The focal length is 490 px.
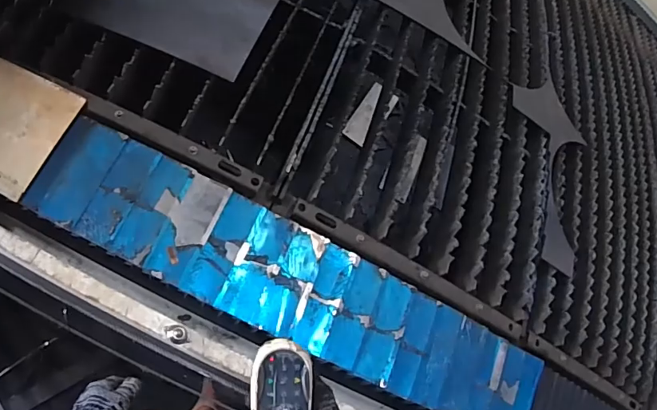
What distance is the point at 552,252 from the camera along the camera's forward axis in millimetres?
1153

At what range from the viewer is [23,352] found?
1.19 metres

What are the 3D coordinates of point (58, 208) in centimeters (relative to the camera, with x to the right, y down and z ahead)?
(-44.4, 0.1, 72.7)

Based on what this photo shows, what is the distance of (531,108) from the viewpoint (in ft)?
4.46

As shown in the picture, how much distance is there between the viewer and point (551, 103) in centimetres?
142.1

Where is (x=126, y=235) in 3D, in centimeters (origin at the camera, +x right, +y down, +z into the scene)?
(-33.4, 4.9, 76.5)

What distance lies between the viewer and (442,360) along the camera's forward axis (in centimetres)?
92.6

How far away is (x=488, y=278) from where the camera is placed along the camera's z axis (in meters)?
1.13

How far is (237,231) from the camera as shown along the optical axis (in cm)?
85.2

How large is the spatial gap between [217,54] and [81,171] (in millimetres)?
370

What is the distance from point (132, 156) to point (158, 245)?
0.17 meters

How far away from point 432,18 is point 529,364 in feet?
2.96

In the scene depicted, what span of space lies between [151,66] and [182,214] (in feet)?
1.05

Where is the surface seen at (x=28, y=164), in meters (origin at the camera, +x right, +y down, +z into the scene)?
(-0.487, -0.076, 0.700)

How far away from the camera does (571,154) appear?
1.38 m

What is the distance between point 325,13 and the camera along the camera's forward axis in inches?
47.61
